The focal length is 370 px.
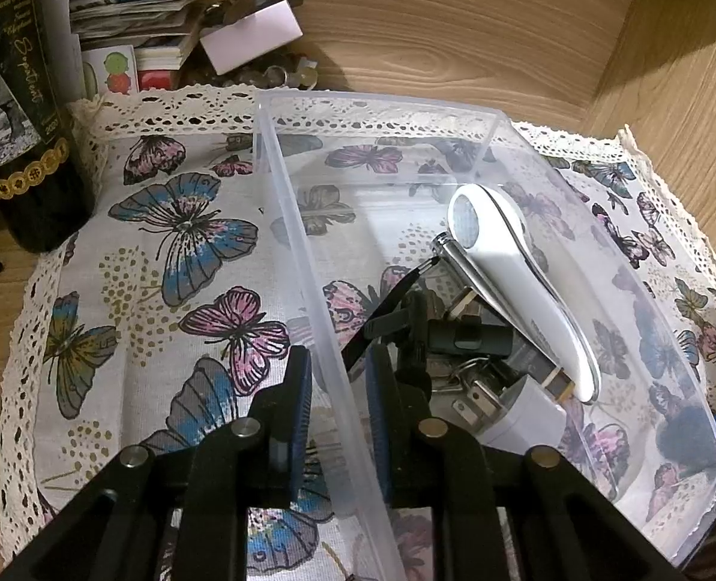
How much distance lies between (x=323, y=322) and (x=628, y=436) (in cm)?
20.2

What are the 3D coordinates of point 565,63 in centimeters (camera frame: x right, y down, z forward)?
(26.9, -28.0, 34.8)

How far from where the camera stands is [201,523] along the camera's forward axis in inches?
1.99

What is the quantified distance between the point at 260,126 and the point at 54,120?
0.124m

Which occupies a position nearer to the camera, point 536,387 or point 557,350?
point 536,387

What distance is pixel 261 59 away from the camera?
0.239 meters

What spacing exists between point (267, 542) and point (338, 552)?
27 millimetres

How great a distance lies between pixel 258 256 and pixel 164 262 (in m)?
0.052

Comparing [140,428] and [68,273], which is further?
[68,273]

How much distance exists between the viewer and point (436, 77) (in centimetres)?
34.5

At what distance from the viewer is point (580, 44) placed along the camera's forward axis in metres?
0.324

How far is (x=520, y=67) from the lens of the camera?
348 mm

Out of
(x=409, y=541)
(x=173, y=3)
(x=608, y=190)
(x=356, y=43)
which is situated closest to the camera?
(x=409, y=541)

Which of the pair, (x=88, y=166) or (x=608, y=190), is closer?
(x=88, y=166)

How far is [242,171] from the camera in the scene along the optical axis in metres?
0.227

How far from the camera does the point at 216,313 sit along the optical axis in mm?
167

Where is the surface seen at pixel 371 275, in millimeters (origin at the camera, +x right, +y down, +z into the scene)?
(7, -8, 200)

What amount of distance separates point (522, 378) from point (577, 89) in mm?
447

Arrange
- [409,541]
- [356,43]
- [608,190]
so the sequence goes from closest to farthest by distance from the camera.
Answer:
1. [409,541]
2. [356,43]
3. [608,190]

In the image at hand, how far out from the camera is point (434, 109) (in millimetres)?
195

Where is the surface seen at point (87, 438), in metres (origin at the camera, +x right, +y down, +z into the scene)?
(-0.112, 0.065, 0.115)

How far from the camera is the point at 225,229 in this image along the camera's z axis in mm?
197

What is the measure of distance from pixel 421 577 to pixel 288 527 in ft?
0.190
